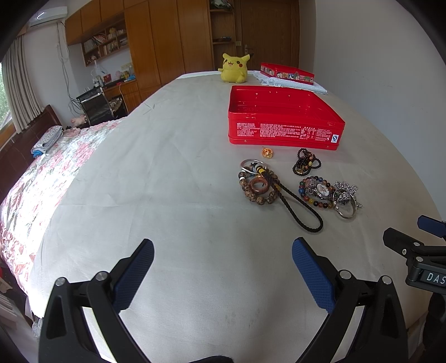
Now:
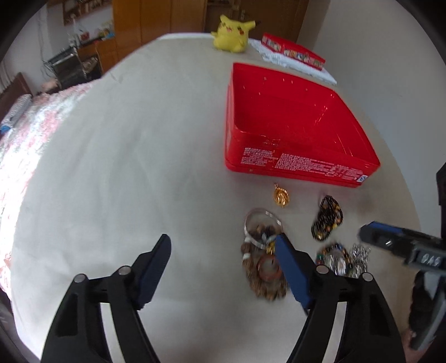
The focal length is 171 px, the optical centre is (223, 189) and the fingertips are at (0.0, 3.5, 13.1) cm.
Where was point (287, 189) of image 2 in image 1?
[271, 149]
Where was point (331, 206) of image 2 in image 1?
[307, 155]
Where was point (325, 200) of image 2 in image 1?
[301, 151]
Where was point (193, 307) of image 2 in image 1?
[206, 207]
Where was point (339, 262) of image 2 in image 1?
[320, 186]
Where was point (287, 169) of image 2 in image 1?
[269, 137]
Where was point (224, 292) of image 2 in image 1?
[227, 200]
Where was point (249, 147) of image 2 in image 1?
[239, 122]
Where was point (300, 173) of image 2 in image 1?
[281, 139]
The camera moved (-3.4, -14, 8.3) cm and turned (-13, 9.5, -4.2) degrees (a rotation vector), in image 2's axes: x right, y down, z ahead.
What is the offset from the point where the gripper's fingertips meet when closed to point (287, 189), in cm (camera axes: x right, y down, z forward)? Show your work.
In image 1: (271, 149)
Lens distortion: small
With the camera's turn undone = (271, 149) rotated by (13, -9.5, 4.2) degrees = (248, 110)
Shift in y = 110 - 189 = -79 px
Pixels from centre = 110 - 189 = -79 px
Depth = (focal length · move down - pixels from centre · move ahead) / shift = (171 · (-14) - (-79) · 8.3) / (-79) = (-2394 - (-655.7)) / (-79) = -1738.3 / (-79) = 22.0 cm
Right of the camera ≈ 8.6 cm
Down from the camera ≈ 0.0 cm
Offset = (right, down, depth) - fingertips = (8.6, 0.0, 22.0) - (0.0, 3.5, 13.1) = (8.6, -3.5, 8.9) cm
If I closed now, would that point be between the fingertips? no
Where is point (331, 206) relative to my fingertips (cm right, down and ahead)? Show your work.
In image 1: (307, 155)
Lens distortion: too large to triangulate
Depth ≈ 19.7 cm
Right of the camera ≈ 14.7 cm
Down from the camera ≈ 2.2 cm
Offset = (right, down, depth) - fingertips = (14.7, 2.2, 19.7) - (0.0, 3.5, 13.1) = (14.7, -1.3, 6.6) cm
If I closed now, would that point be between the fingertips? no
